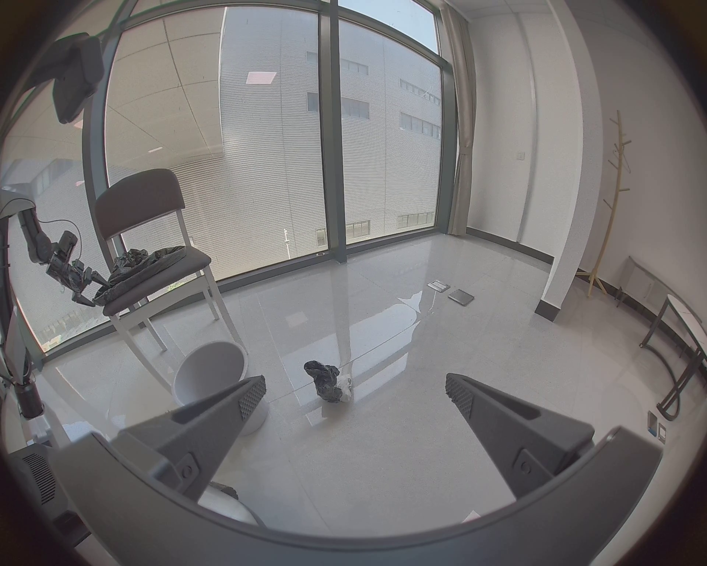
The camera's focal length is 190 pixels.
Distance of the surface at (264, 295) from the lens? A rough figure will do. 1.1 meters
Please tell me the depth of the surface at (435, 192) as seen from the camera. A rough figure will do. 2.0 meters
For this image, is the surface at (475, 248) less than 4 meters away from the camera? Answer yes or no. Yes
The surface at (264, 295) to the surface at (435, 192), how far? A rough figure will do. 2.1 meters
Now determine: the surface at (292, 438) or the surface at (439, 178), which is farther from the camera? The surface at (439, 178)
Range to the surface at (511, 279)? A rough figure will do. 1.2 meters
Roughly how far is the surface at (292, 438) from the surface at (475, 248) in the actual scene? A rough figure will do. 2.1 meters
